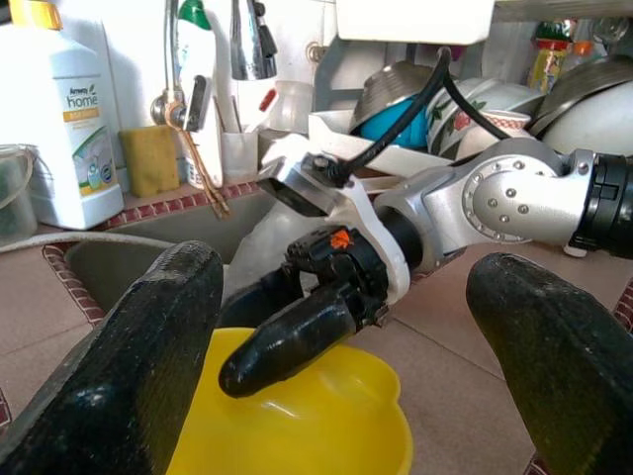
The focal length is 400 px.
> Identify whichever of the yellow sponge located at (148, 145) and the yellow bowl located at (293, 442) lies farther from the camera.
The yellow sponge.
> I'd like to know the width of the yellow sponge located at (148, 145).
2.6 in.
